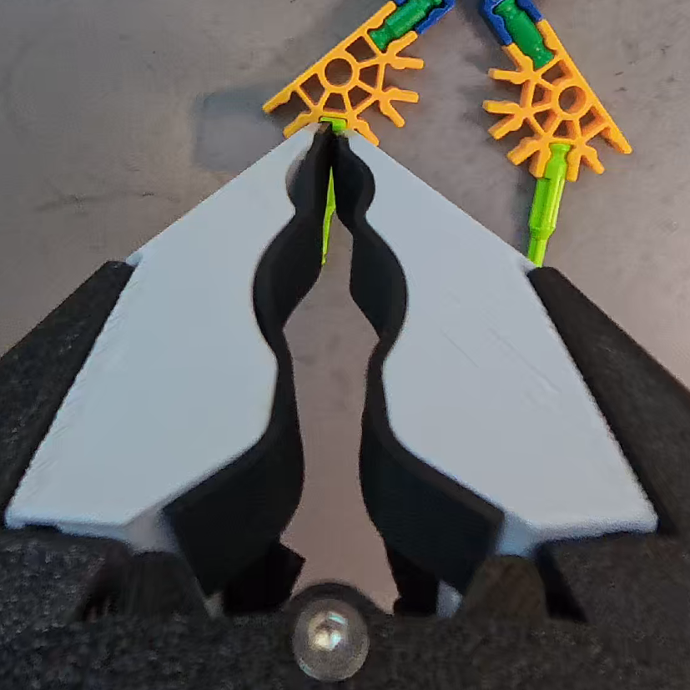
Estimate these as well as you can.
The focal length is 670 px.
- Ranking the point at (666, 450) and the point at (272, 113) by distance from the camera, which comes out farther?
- The point at (272, 113)
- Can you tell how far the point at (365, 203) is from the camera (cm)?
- 11.0 cm
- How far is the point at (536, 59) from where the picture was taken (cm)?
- 14.2 cm
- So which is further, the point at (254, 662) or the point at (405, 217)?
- The point at (405, 217)
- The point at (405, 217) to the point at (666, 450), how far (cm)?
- 4.9 cm
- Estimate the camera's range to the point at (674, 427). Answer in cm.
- 7.8 cm
